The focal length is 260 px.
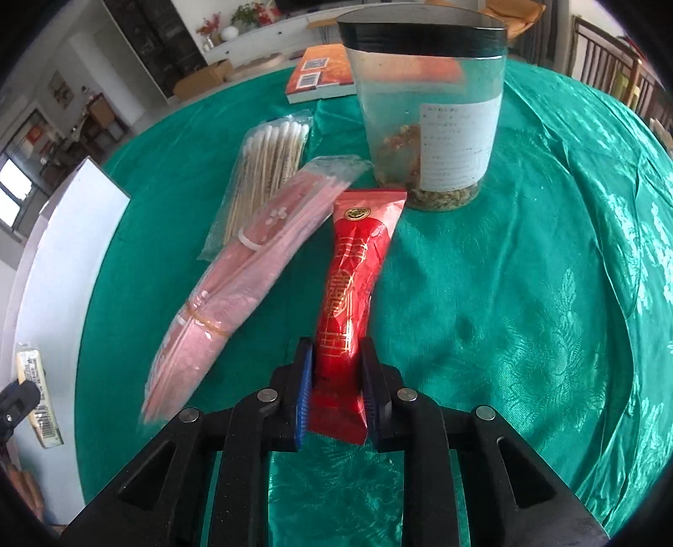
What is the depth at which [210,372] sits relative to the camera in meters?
0.144

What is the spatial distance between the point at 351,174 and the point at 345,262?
0.181 ft

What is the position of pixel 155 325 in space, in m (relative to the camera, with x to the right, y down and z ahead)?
(-0.142, 0.038, 0.170)

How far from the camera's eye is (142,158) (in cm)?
33.3

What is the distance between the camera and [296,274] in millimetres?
158

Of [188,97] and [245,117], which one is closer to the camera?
[245,117]

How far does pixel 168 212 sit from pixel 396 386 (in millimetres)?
264

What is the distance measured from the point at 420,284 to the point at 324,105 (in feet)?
0.725

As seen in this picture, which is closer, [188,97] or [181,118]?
[181,118]

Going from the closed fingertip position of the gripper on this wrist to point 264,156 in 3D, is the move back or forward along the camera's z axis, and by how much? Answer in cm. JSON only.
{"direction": "forward", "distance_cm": 5.5}

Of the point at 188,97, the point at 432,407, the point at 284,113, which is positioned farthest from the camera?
the point at 188,97

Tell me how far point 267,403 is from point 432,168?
0.430 feet

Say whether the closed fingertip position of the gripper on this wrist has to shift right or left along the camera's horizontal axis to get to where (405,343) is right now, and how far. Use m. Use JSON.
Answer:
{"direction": "right", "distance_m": 0.036}

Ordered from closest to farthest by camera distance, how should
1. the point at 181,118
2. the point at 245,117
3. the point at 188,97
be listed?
the point at 245,117, the point at 181,118, the point at 188,97

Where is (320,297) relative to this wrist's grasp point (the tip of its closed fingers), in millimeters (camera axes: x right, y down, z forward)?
(-8, -26, 19)

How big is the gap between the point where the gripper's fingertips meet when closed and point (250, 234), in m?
0.074

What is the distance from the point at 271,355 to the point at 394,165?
0.129 meters

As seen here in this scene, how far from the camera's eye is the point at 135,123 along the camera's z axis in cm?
249.6

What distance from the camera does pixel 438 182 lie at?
0.426 feet

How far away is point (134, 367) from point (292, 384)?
0.174m

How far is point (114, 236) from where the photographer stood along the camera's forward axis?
0.823 ft

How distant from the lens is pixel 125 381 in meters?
0.157

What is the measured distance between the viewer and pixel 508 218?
138 mm

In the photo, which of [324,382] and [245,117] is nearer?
[324,382]

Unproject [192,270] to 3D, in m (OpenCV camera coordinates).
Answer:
(-0.110, -0.006, 0.182)

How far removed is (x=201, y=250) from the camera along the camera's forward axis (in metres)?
0.189

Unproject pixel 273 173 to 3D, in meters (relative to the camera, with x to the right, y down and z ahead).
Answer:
(-0.044, -0.077, 0.177)
